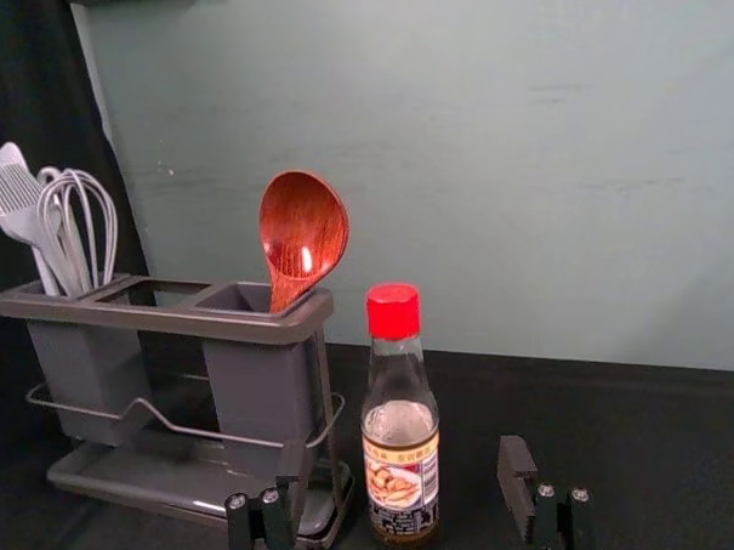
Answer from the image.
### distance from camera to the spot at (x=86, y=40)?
85.4cm

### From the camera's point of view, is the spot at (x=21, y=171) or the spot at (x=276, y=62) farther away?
the spot at (x=276, y=62)

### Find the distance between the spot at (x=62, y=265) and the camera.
33.1cm

